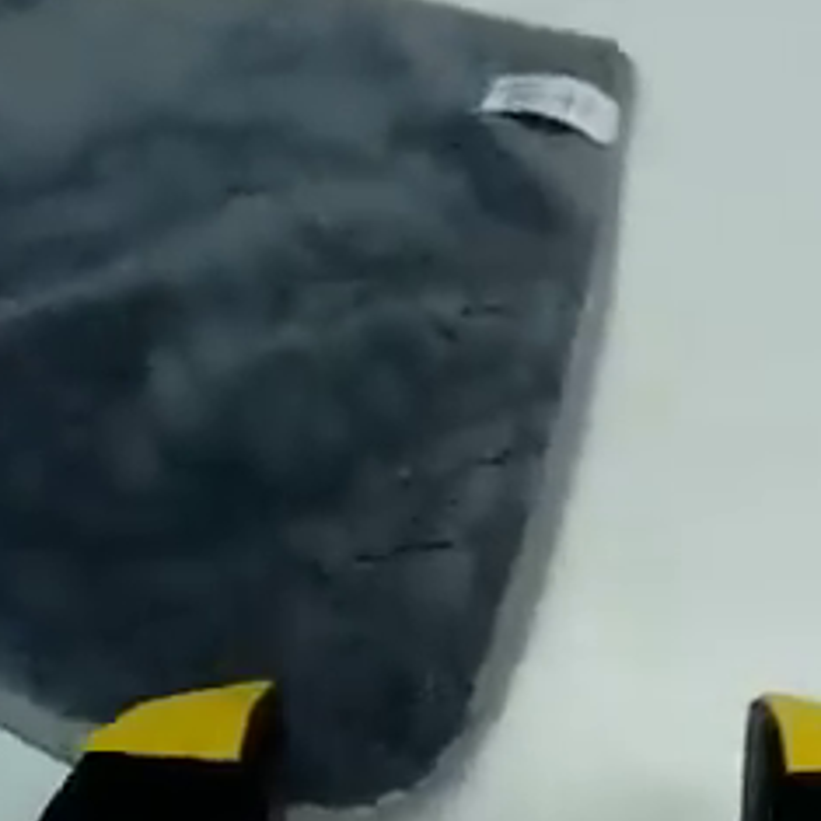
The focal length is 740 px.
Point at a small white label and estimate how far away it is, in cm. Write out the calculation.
Location: (564, 103)
Opposite edges: (492, 86), (621, 120)
Span in pixels = √((621 − 492)² + (120 − 86)²) = 133 px
Actual span ≈ 5.3 cm
Distance from the camera = focal length × actual span ÷ span in pixels = 740 × 5.3 ÷ 133 = 29.5 cm
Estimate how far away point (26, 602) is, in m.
0.131
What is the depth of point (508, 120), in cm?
26.8
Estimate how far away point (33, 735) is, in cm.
11.4
